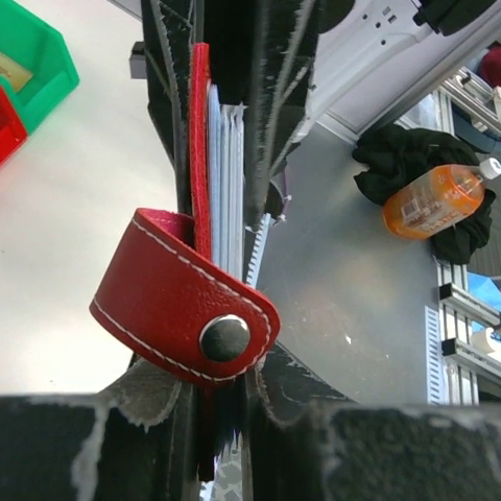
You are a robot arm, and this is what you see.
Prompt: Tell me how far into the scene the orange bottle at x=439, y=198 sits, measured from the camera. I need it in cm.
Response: 74.9 centimeters.

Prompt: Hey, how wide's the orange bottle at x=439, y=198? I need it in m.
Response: 0.098 meters.

